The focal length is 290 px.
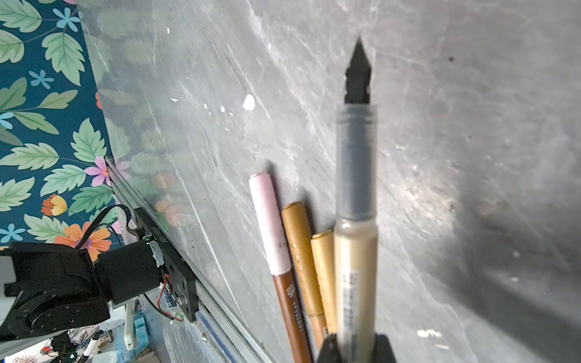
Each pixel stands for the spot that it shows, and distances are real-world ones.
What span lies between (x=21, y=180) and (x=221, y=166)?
566mm

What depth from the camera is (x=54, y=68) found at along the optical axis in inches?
23.68

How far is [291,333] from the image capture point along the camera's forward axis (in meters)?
0.191

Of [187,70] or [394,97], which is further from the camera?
[187,70]

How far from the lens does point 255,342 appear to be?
268mm

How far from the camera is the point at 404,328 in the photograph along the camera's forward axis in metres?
0.121

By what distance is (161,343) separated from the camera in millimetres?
695

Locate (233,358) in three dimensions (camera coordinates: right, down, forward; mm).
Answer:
(-55, 173, 322)

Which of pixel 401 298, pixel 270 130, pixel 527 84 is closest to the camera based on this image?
pixel 527 84

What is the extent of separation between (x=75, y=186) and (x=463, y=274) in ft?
2.440

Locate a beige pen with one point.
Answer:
(357,203)

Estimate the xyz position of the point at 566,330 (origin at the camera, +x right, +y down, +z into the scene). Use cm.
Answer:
(7.9, 4.1, 6.9)

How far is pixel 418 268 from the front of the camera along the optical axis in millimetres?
108

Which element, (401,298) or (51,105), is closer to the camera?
(401,298)

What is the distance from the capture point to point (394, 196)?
0.110 metres

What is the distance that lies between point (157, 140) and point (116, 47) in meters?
0.130

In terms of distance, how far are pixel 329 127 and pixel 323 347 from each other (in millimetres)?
83

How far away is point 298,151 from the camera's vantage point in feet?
0.509
